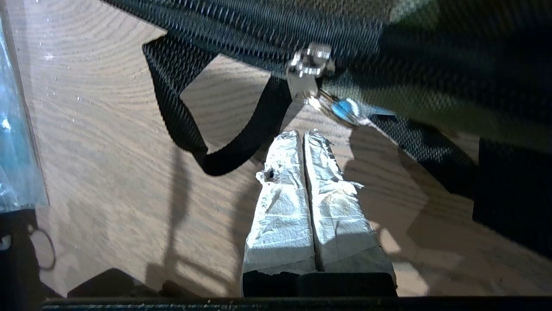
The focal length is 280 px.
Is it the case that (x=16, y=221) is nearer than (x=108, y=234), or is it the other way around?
(x=108, y=234)

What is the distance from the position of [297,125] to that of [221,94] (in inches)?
3.33

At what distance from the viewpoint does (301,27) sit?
72 mm

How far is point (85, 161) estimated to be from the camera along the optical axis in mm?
390

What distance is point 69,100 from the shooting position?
374 millimetres

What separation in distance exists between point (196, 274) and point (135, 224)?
0.362 ft

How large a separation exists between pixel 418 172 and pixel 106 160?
37.2cm

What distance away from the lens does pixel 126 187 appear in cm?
36.3

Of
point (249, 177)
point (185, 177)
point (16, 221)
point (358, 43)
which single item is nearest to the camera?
point (358, 43)

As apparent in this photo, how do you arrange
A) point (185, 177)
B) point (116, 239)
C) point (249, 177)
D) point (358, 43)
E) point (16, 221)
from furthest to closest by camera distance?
point (16, 221) → point (116, 239) → point (185, 177) → point (249, 177) → point (358, 43)

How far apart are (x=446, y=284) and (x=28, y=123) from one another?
1.869 ft

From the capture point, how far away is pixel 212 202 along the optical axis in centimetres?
30.4

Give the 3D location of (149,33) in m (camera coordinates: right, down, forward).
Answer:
(-0.132, -0.129, 0.288)

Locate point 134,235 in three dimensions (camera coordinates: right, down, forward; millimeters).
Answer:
(-194, 109, 380)

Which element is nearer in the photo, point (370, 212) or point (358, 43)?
point (358, 43)

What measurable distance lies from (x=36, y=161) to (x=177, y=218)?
28.5 centimetres

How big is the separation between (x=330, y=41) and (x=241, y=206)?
0.24m

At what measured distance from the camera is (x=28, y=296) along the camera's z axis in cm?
58.4

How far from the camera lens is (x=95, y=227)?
41.8 centimetres

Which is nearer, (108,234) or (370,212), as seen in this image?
(370,212)

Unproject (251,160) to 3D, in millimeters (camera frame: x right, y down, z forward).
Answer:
(-23, 4, 268)

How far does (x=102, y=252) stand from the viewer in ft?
1.40

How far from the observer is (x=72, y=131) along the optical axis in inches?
15.23
